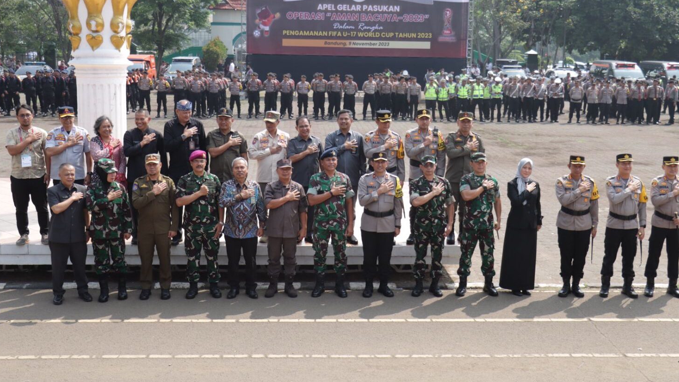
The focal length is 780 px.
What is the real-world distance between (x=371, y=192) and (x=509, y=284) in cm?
189

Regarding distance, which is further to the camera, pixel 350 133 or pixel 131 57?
pixel 131 57

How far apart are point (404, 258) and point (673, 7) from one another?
44879mm

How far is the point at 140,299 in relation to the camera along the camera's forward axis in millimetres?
8312

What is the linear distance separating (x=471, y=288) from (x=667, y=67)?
116 ft

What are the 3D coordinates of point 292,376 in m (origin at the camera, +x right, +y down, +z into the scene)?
(-0.38, 1.51, 6.30)

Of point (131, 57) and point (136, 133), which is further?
point (131, 57)

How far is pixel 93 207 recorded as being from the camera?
8.05 metres

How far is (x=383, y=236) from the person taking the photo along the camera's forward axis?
850cm

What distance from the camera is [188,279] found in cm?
874

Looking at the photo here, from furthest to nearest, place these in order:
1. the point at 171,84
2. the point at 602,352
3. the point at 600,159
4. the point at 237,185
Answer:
the point at 171,84 > the point at 600,159 > the point at 237,185 > the point at 602,352

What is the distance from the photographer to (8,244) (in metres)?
8.89

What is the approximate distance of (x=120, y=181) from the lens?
8.90 metres

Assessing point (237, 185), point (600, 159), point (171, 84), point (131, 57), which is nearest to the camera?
point (237, 185)

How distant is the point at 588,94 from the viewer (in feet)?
92.2

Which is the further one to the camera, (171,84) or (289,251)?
(171,84)

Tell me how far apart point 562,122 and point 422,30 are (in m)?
9.04

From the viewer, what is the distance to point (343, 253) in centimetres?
856

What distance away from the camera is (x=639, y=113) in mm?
28352

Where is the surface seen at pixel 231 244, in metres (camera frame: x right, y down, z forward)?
(-1.16, 0.57, 8.34)

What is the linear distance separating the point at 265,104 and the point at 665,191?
64.3ft

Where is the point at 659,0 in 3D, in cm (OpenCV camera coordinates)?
(1944, -1155, 4717)

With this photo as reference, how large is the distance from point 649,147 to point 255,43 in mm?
18307
